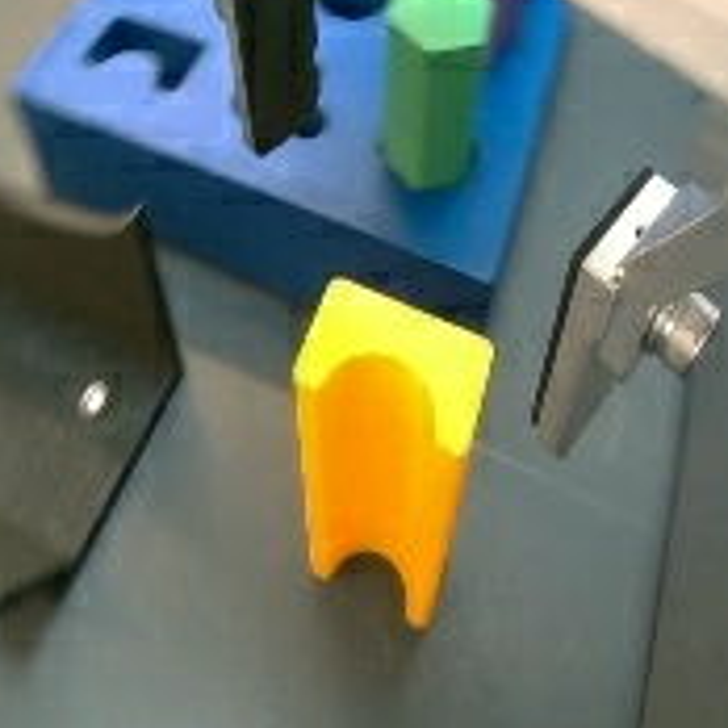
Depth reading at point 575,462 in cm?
27.4 centimeters
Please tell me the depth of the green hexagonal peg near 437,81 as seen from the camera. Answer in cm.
24.1 centimeters
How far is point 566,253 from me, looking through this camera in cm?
32.7 centimeters
